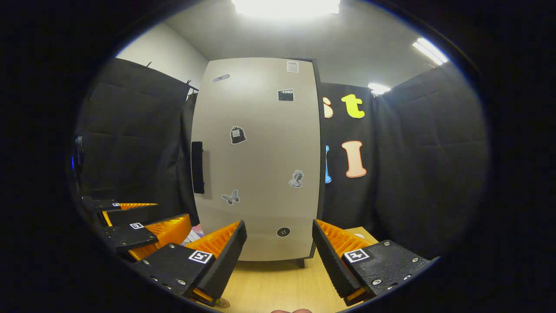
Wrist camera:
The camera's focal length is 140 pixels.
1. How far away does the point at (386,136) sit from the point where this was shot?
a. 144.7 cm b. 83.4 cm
b.
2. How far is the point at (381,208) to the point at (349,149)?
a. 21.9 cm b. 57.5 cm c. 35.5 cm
b.
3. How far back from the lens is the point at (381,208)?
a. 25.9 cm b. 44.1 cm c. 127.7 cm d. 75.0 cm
d.
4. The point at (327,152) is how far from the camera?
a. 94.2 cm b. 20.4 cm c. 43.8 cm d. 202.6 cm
a.
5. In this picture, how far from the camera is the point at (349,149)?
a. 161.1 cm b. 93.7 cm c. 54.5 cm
b.
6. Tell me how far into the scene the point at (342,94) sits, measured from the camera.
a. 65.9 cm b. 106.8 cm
b.
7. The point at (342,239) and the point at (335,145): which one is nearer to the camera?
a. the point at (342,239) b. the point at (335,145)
a.
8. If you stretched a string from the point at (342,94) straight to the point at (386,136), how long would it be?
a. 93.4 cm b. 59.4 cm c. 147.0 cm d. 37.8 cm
b.
